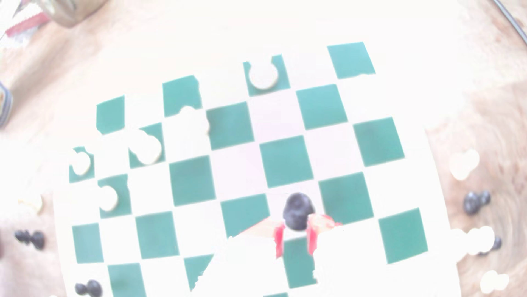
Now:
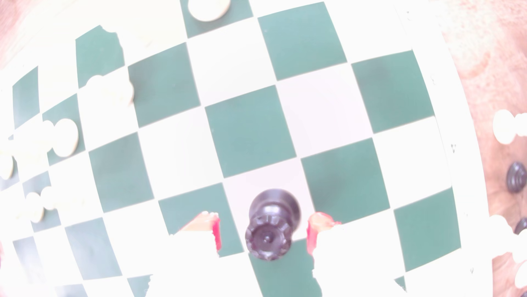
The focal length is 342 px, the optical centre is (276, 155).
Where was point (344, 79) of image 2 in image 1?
[346, 132]
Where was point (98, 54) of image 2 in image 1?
[181, 98]
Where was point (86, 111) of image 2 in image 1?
[170, 135]
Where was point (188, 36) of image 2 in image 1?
[250, 96]
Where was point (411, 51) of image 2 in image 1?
[391, 117]
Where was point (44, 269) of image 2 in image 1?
[102, 250]
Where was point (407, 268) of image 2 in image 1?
[388, 262]
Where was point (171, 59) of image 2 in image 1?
[236, 111]
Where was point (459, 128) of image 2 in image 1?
[424, 167]
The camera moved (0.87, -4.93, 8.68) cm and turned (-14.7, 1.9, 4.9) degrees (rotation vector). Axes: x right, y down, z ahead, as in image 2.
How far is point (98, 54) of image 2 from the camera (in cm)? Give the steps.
Match in image 1: (181, 98)
Lens distortion: too large to triangulate
Estimated depth ≈ 16.3 cm
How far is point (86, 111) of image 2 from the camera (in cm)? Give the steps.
Match in image 1: (170, 135)
Lens distortion: too large to triangulate
Estimated depth ≈ 16.3 cm
